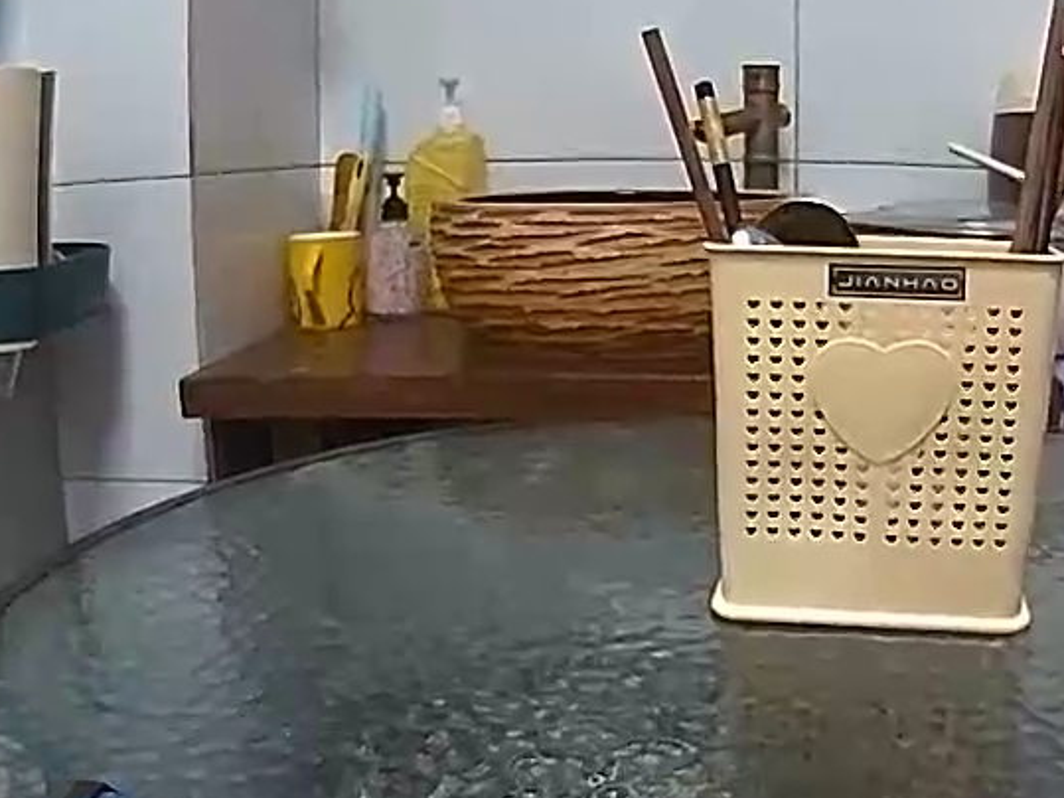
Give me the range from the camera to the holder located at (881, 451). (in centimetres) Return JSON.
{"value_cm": 47.5}
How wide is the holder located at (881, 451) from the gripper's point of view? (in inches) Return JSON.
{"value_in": 5.2}
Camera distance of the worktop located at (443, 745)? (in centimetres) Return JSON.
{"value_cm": 40.0}
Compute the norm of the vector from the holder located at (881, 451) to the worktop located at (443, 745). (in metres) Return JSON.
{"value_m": 0.205}
